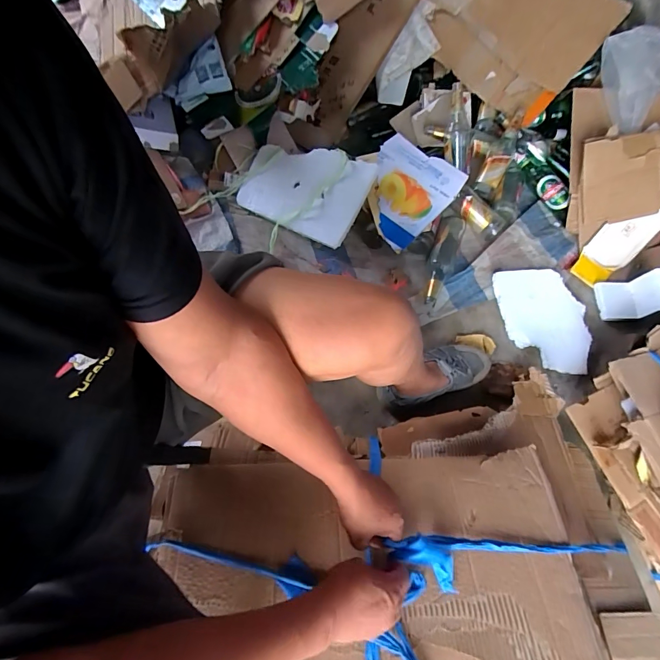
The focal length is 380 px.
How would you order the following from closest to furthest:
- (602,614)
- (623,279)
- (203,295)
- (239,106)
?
(203,295)
(602,614)
(623,279)
(239,106)

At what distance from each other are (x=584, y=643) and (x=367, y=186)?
1003 mm

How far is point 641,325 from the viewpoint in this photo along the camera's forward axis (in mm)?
943

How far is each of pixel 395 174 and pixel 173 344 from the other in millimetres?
924

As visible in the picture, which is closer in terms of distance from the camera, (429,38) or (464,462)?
(464,462)

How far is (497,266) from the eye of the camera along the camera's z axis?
101.7 cm

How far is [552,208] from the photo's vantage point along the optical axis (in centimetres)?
108.3

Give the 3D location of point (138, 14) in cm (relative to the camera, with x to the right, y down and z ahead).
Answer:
(-75.1, -123.6, 148.3)

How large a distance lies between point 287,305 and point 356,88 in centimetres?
111.2

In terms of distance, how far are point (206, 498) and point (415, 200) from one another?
85.5 cm

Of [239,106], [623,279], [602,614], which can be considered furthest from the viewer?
[239,106]

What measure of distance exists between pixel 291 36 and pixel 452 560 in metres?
1.487

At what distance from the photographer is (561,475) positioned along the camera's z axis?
0.728 meters

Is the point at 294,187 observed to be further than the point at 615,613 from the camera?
Yes

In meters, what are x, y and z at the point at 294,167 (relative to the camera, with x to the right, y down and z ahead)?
(-0.105, -0.475, 1.102)

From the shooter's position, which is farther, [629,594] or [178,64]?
[178,64]

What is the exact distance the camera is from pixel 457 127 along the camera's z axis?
1.053 meters

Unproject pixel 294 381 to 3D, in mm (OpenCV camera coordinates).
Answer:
(-37, 54, 396)

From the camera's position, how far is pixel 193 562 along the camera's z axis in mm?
580

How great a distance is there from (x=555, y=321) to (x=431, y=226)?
15.48 inches

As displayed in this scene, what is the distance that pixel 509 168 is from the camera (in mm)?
1124

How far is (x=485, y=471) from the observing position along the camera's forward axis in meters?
0.660

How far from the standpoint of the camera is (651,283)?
942mm
